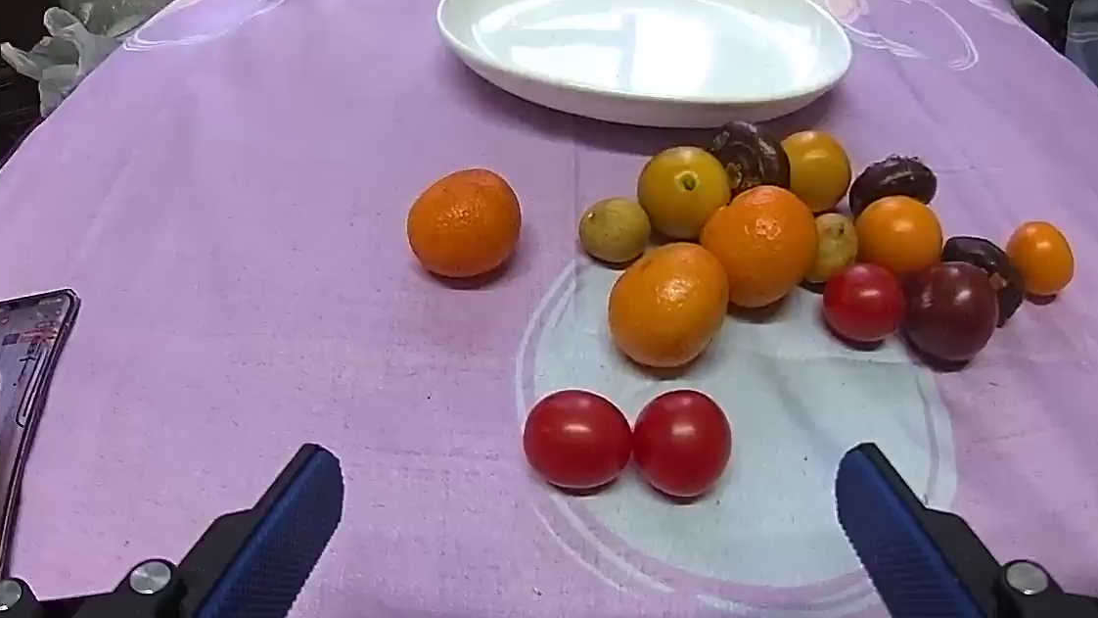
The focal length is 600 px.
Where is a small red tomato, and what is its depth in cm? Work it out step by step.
Location: (680, 432)
Endpoints: (682, 390), (682, 499)
Size in pixels = 499 - 390 = 109 px
True size ≈ 3.2 cm
Depth = focal length · true size / size in pixels = 600 · 3.2 / 109 = 17.6 cm
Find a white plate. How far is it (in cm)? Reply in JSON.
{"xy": [609, 33], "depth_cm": 37.0}
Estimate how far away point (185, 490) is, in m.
0.16
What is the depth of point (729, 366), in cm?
20.7
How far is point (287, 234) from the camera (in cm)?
24.4
